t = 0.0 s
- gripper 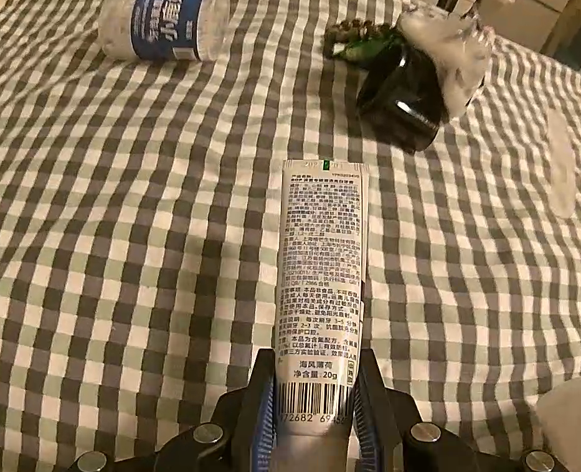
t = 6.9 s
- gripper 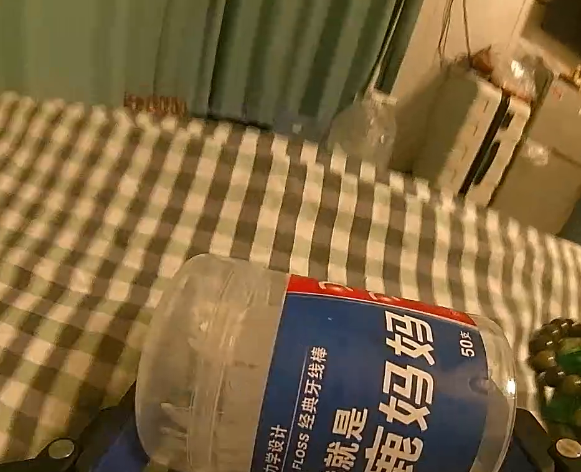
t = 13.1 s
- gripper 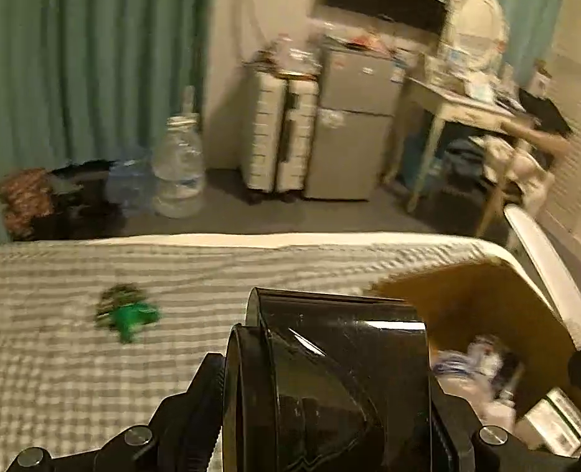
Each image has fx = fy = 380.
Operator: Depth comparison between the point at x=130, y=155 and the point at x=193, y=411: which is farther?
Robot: the point at x=130, y=155
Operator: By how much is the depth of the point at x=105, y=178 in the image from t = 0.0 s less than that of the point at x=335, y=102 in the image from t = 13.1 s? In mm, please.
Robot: 1505 mm
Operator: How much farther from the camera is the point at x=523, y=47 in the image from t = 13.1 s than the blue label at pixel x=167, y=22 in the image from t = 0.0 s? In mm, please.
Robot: 1710 mm
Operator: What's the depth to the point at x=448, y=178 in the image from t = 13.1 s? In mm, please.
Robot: 1927 mm
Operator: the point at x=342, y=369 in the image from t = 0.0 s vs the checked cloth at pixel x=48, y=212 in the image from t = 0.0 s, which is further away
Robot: the checked cloth at pixel x=48, y=212 in the image from t = 0.0 s
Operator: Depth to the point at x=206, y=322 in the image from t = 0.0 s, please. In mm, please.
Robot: 165 mm
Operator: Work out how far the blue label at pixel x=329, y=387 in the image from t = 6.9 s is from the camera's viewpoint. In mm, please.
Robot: 76 mm
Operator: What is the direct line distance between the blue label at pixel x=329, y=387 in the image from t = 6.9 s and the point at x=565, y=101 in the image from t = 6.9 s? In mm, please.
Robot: 1654 mm
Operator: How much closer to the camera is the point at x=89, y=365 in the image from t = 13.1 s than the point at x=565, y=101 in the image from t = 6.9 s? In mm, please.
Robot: 755 mm
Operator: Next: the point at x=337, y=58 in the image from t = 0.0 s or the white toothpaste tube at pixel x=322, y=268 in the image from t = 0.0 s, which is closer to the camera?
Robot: the white toothpaste tube at pixel x=322, y=268 in the image from t = 0.0 s
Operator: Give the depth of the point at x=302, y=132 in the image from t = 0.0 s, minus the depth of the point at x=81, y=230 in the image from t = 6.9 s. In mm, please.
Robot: 71 mm
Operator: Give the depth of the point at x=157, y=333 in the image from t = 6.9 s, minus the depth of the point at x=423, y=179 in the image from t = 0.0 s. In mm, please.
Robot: -147 mm
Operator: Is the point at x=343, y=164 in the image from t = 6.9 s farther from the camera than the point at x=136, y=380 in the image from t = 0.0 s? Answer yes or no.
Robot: yes
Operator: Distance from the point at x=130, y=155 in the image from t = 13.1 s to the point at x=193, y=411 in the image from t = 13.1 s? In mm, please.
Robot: 2090 mm
